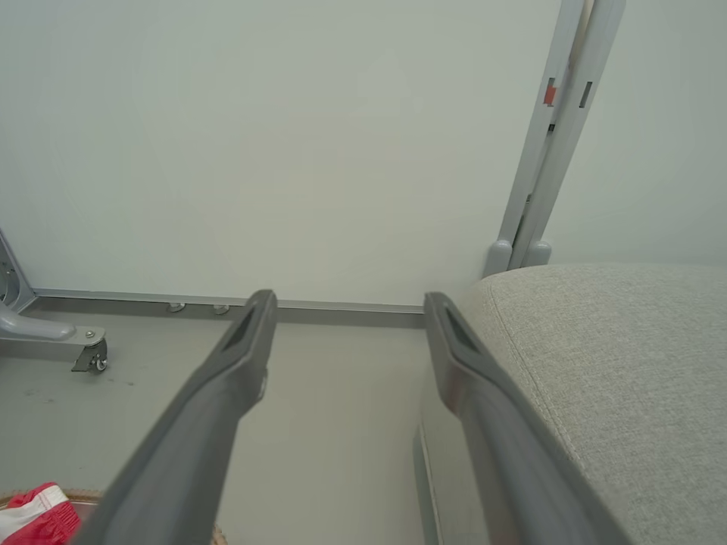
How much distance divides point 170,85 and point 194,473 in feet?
2.07

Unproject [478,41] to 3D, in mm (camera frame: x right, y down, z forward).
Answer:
(160, -324, 526)

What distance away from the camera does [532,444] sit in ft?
0.22

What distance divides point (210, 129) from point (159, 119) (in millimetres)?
83

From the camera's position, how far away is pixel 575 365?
29.6 cm

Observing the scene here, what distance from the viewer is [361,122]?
57.9 cm

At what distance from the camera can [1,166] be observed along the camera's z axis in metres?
0.59

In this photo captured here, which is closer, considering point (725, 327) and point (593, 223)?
point (725, 327)

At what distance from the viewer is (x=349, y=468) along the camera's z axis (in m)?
0.56

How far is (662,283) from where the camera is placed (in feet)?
1.22

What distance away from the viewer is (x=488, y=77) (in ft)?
1.81

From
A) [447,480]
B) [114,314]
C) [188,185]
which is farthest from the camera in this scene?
[114,314]

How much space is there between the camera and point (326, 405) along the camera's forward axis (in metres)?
0.65

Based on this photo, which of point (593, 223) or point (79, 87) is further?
point (593, 223)

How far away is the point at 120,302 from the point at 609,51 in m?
1.05

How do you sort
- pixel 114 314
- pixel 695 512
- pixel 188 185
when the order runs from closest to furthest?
pixel 695 512 → pixel 188 185 → pixel 114 314

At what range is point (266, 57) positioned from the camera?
20.64 inches

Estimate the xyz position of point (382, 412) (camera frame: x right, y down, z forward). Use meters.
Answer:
(0.033, 0.243, 0.648)

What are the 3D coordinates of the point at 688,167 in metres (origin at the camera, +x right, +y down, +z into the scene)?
(0.529, -0.171, 0.625)

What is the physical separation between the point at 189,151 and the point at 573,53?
0.60m

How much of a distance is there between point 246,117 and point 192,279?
0.35m

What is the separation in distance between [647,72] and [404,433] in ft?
2.15

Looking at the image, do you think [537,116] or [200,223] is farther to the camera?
[200,223]
